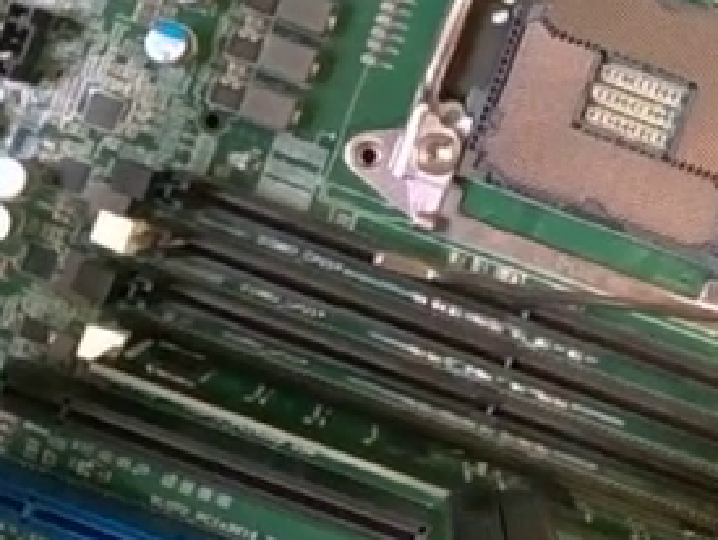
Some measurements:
Tell me the distance from the viewpoint to the spot at pixel (139,45). [centimetres] Tell me briefly.
About 20.9 cm.
Report the depth value at the spot at pixel (714,176). [centimetres] Tell me briefly.
20.5 cm from the camera.
camera to the spot at pixel (588,436) distance pls
[centimetres] Answer in a sentence.
The spot at pixel (588,436) sits about 21.1 cm away.
Distance of the CPU socket @ (633,90) from the lens? [centimetres] Answer in a sentence.
I'd say 20.6 cm.
How far back from the lens is the spot at pixel (552,423)? [centimetres] Answer in a sentence.
It's about 21.1 cm away.
